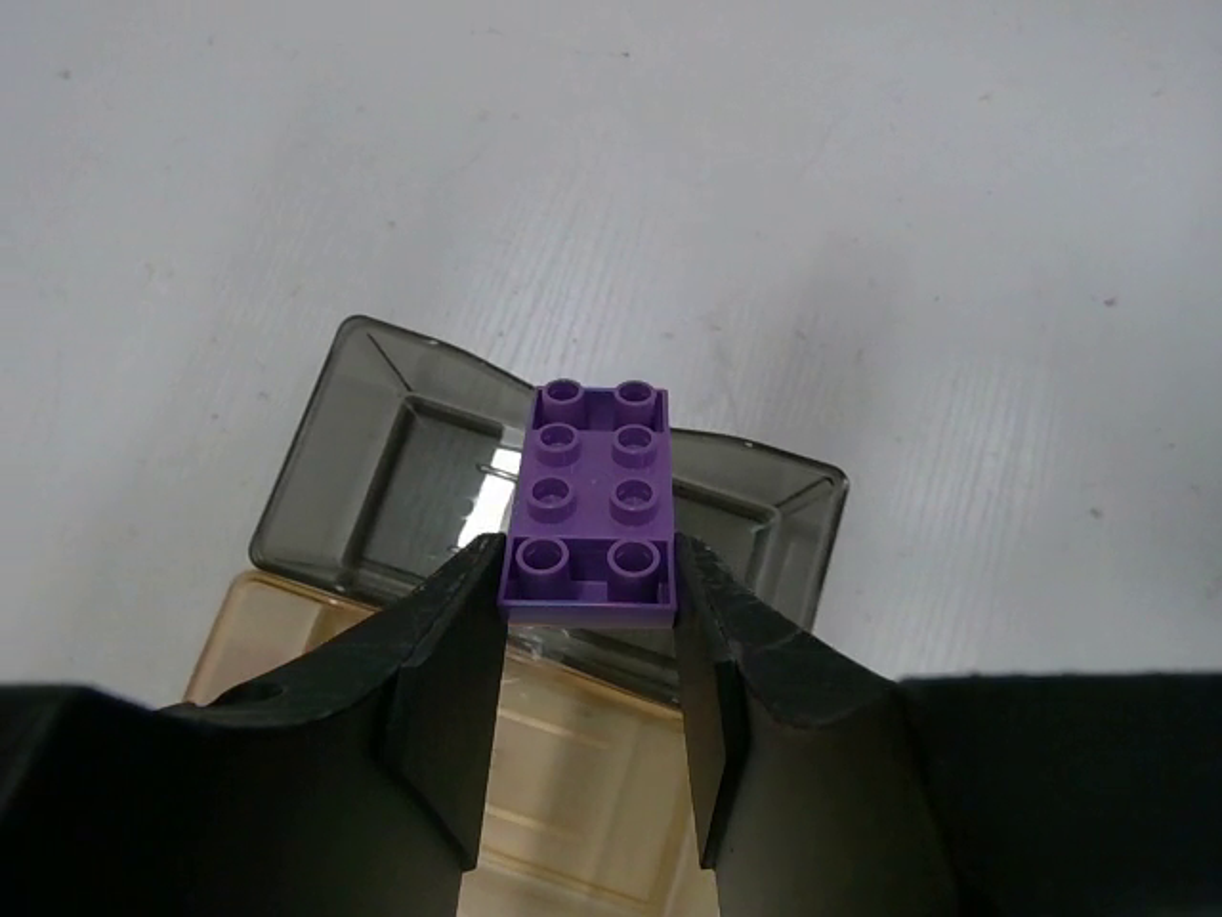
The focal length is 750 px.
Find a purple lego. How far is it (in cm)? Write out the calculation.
Position in the image: (592, 526)
Edge pixels: (514, 504), (673, 504)
Size in the image = 673 - 514 = 159 px
Real size ~ 3.1 cm
Distance from the camera = focal length * real size / size in the image = 750 * 3.1 / 159 = 14.6 cm
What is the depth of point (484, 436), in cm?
28.3
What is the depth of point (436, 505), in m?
0.277
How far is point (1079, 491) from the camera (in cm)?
29.0
